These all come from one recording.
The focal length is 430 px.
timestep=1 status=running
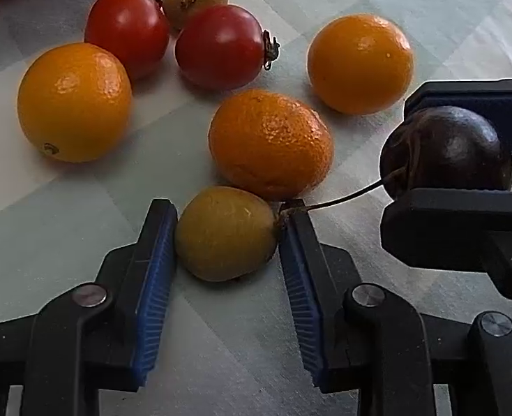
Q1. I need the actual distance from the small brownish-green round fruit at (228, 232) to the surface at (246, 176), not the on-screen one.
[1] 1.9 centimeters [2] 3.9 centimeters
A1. [1] 1.9 centimeters

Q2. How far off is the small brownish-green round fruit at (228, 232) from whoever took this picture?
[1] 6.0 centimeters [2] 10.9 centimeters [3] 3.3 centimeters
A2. [2] 10.9 centimeters

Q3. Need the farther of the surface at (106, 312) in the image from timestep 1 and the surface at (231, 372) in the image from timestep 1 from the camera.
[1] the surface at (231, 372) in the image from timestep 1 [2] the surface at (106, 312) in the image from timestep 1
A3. [1] the surface at (231, 372) in the image from timestep 1

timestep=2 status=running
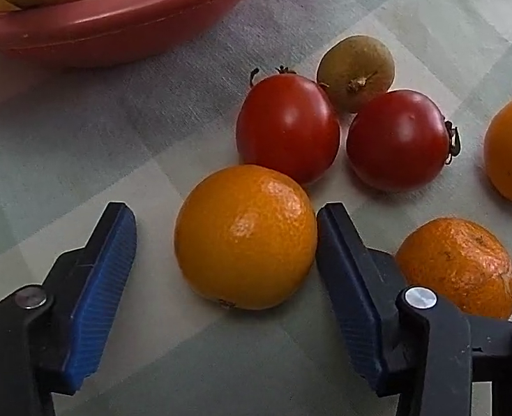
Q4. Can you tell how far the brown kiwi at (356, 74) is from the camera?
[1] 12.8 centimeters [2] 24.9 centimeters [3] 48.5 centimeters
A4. [1] 12.8 centimeters

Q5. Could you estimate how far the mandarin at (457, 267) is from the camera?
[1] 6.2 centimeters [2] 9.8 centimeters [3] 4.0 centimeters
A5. [2] 9.8 centimeters

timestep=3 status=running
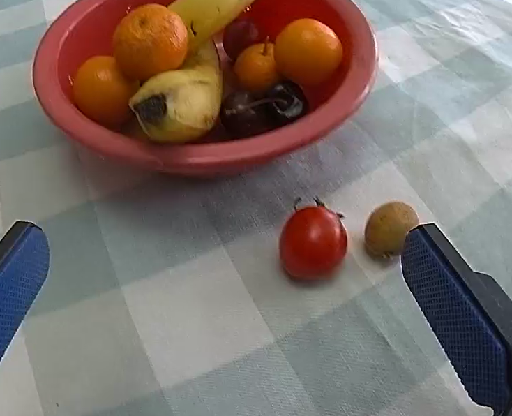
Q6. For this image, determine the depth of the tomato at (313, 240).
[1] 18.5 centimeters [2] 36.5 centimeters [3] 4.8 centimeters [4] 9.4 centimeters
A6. [1] 18.5 centimeters

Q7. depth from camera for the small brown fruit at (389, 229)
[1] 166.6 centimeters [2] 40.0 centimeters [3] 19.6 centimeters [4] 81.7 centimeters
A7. [3] 19.6 centimeters

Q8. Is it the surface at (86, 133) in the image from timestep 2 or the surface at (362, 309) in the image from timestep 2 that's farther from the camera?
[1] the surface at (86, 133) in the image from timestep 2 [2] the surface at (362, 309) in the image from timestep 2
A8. [1] the surface at (86, 133) in the image from timestep 2

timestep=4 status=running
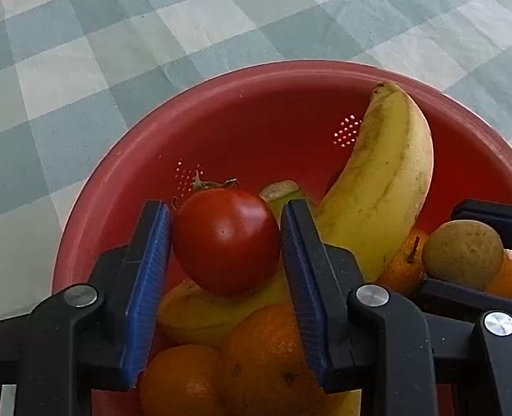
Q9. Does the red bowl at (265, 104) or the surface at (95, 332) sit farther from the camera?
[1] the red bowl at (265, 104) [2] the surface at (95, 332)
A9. [1] the red bowl at (265, 104)

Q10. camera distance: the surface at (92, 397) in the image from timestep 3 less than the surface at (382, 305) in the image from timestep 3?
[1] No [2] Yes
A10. [2] Yes

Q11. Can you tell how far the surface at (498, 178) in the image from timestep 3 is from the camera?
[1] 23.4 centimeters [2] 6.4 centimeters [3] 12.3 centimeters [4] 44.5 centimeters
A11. [1] 23.4 centimeters

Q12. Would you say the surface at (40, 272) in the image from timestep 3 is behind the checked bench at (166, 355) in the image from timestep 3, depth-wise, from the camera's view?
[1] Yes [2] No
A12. [2] No

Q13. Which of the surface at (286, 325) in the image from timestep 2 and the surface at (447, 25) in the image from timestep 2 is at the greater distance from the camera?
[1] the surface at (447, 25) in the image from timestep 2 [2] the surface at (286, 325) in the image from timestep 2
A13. [1] the surface at (447, 25) in the image from timestep 2

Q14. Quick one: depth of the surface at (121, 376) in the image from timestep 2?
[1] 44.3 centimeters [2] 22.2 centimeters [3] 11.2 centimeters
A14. [3] 11.2 centimeters

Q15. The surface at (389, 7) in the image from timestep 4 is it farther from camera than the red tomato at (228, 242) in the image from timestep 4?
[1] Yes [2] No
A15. [1] Yes

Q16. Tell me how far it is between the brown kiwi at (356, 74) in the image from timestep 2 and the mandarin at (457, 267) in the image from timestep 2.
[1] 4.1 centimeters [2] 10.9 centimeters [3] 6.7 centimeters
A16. [3] 6.7 centimeters

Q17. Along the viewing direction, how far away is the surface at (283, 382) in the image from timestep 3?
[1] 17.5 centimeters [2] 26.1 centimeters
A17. [1] 17.5 centimeters

